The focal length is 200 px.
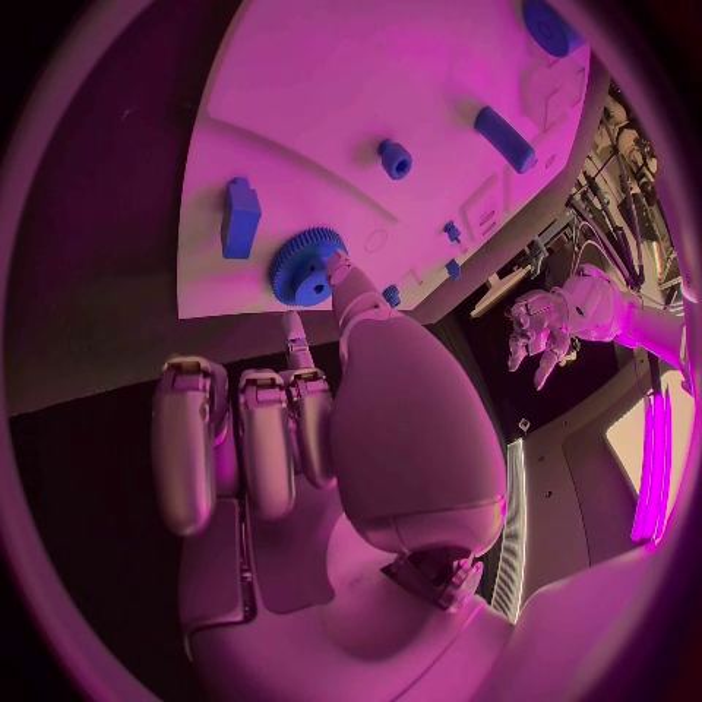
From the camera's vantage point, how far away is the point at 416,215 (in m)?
0.151

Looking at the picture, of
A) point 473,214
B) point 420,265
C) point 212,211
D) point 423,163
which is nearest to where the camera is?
point 212,211

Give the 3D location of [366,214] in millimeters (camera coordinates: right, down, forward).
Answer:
(15, -79, 129)

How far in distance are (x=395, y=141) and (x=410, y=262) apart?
152 millimetres

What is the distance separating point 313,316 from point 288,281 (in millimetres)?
103

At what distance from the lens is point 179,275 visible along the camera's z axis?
89mm

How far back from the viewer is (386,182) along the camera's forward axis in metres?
0.099

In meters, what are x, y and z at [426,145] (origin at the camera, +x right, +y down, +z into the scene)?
(0.048, -0.098, 0.087)

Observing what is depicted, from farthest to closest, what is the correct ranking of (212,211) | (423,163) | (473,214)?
(473,214), (423,163), (212,211)

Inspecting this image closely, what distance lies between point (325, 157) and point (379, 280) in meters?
0.158

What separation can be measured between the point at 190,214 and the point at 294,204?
0.182ft

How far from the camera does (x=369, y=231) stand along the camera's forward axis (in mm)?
146

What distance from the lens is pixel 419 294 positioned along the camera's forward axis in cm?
33.6

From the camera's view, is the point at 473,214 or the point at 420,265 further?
the point at 420,265

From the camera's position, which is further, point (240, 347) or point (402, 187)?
point (240, 347)

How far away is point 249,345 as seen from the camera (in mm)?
208

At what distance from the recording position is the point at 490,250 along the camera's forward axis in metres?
0.334

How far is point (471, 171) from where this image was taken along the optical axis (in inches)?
4.93

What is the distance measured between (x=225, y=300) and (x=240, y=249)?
71mm

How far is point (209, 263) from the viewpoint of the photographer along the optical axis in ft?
0.322

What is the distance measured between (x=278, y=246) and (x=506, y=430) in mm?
2804

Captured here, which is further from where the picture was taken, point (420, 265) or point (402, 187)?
point (420, 265)

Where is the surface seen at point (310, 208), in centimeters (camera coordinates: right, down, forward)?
(-2.1, -6.8, 10.4)
